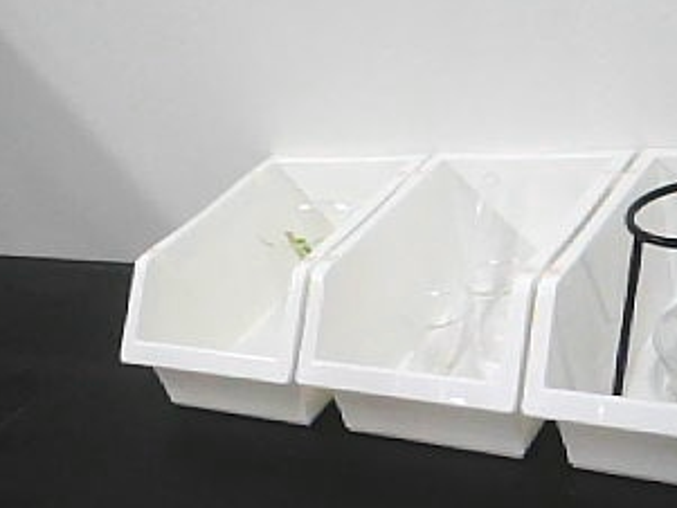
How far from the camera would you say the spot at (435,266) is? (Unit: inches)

33.1 in

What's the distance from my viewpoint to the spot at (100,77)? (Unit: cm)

101.1 cm

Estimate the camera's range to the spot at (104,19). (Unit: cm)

97.3 cm

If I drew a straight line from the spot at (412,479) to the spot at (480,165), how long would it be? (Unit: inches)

10.4 in

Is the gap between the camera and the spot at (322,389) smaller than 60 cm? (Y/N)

N

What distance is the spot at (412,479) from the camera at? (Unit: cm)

69.1 cm

